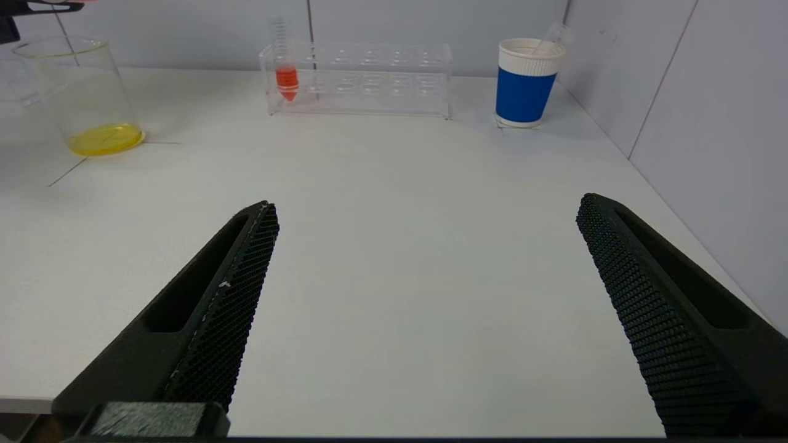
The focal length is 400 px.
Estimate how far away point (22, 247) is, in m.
0.32
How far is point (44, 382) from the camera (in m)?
0.23
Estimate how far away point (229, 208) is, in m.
0.36
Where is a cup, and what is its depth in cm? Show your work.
Location: (526, 69)
Opposite edges: (528, 127), (533, 39)
Size in pixels = √((533 − 528)² + (127 − 39)²) = 88 px
Real size ≈ 10.9 cm
Distance = focal length × real size ÷ size in pixels = 400 × 10.9 ÷ 88 = 49.5 cm
